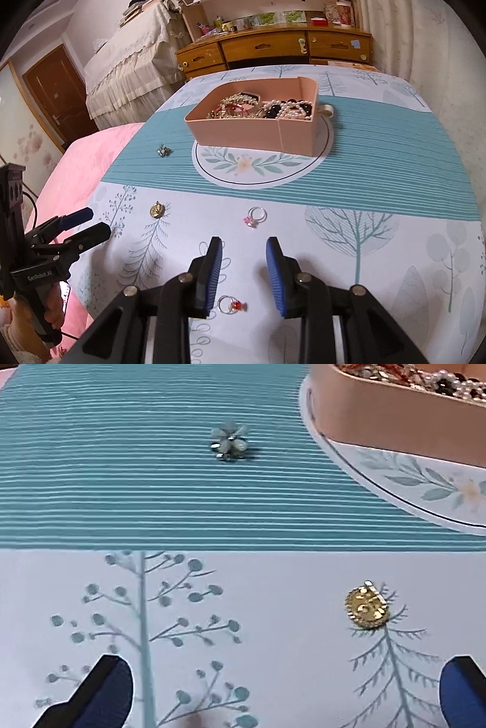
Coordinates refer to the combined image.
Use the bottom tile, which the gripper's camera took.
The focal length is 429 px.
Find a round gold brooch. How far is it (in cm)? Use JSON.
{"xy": [368, 606], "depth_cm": 18.2}
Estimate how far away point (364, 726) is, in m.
0.152
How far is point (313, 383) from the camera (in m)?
0.275
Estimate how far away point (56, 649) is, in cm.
15.1
